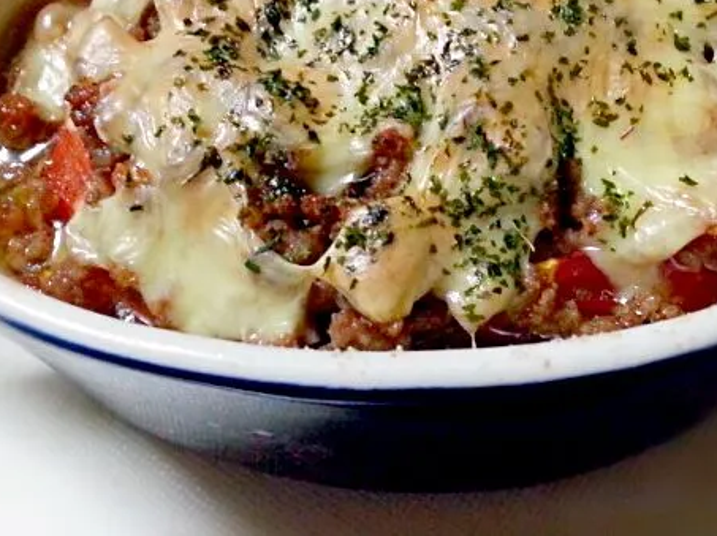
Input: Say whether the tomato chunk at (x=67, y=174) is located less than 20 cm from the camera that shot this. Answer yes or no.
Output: No
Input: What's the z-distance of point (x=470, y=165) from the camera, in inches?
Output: About 9.7 in
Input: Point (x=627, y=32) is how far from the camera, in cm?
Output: About 26.1 cm
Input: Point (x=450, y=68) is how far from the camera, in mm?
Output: About 254 mm
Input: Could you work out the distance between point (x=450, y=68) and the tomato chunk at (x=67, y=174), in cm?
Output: About 5.2 cm
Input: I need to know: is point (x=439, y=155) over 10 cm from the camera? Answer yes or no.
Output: Yes
